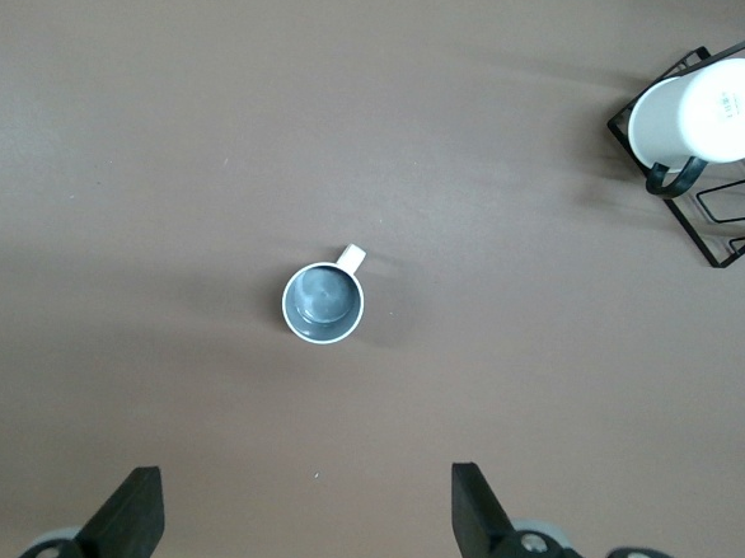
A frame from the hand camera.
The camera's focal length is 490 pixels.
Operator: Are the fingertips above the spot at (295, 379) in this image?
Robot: No.
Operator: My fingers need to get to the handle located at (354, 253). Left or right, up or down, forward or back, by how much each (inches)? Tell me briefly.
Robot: 1.1 in right, 2.3 in up and 15.4 in forward, relative to the hand.
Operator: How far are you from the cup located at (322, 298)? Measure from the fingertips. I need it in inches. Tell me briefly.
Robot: I estimate 16.3 in.
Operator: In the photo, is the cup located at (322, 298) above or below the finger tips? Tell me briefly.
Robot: In the photo, the cup located at (322, 298) is above the finger tips.
